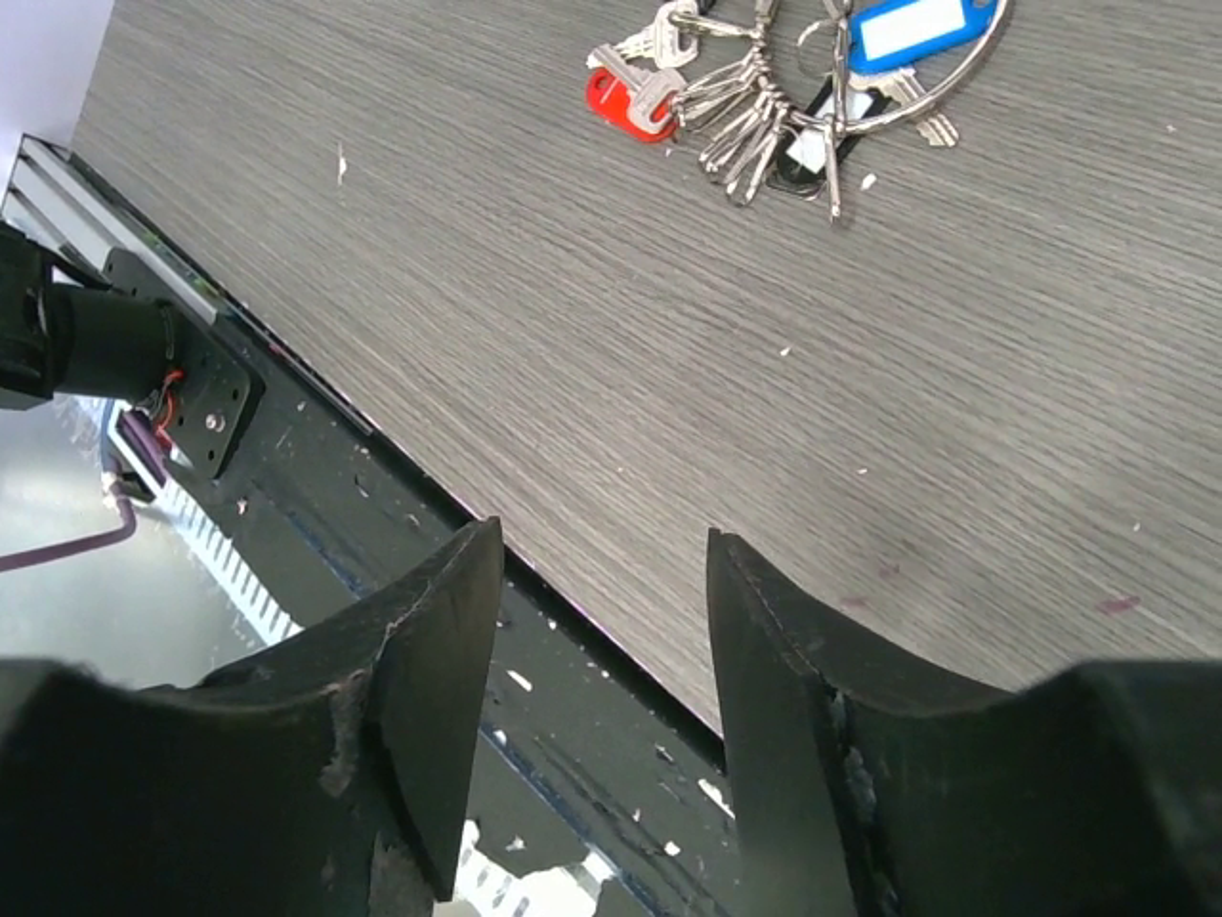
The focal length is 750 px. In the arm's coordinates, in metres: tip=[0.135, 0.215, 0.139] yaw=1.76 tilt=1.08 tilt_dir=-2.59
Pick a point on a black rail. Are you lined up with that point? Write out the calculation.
Black rail: pixel (344, 478)
Where the gripper would land, going straight down: (808, 542)
Offset right in the image ≈ -0.237 m
Offset up in the image ≈ 0.027 m
Image right, in the arm's axes = (cos(yaw), sin(yaw)) = (cos(1.76), sin(1.76)) = (-0.188, 0.982)
Image up, in the arm's axes = (-sin(yaw), cos(yaw)) = (-0.982, -0.188)
Move = offset right · image right + offset up · image up = -0.237 · (-0.188, 0.982) + 0.027 · (-0.982, -0.188) = (0.018, -0.238) m
Target = tip + move = (0.135, 0.215) + (0.018, -0.238) = (0.153, -0.023) m
Length of the move = √(0.018² + (-0.238)²) = 0.239 m
Lined up (within 0.02 m)? 0.239 ≥ 0.02, so no
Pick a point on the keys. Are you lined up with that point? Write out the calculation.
Keys: pixel (764, 96)
Where the gripper would land, going straight down: (808, 542)
Offset right in the image ≈ -0.010 m
Offset up in the image ≈ 0.159 m
Image right, in the arm's axes = (cos(yaw), sin(yaw)) = (cos(1.76), sin(1.76)) = (-0.188, 0.982)
Image up, in the arm's axes = (-sin(yaw), cos(yaw)) = (-0.982, -0.188)
Move = offset right · image right + offset up · image up = -0.010 · (-0.188, 0.982) + 0.159 · (-0.982, -0.188) = (-0.154, -0.040) m
Target = tip + move = (0.135, 0.215) + (-0.154, -0.040) = (-0.019, 0.175) m
Length of the move = √((-0.154)² + (-0.040)²) = 0.159 m
Lined up (within 0.02 m)? 0.159 ≥ 0.02, so no
